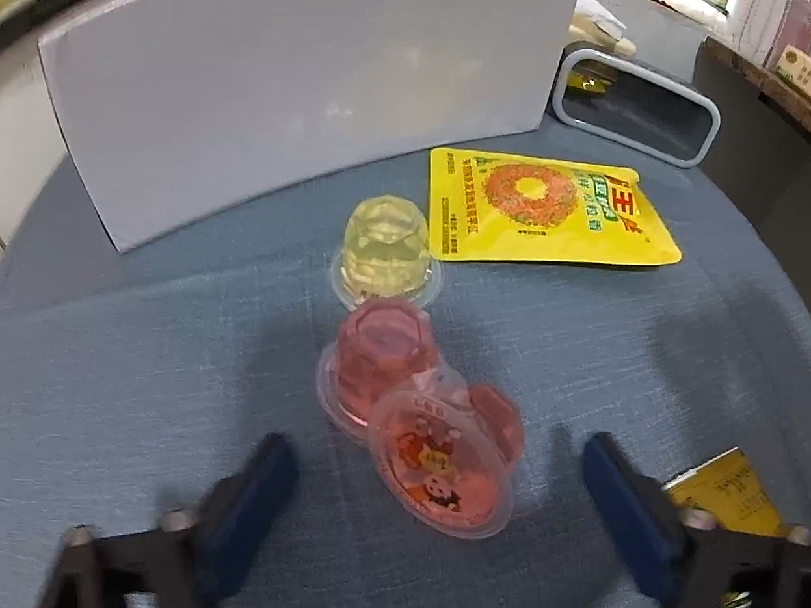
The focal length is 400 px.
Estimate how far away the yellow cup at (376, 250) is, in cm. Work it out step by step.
True size ~ 3.4 cm
Opposite edges: (339, 252), (428, 248)
Size in pixels = sqrt((428 - 339)**2 + (252 - 248)**2) = 89 px
Distance = focal length * true size / size in pixels = 400 * 3.4 / 89 = 15.3 cm
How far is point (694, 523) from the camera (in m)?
0.063
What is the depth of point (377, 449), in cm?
11.0
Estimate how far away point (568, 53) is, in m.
0.242
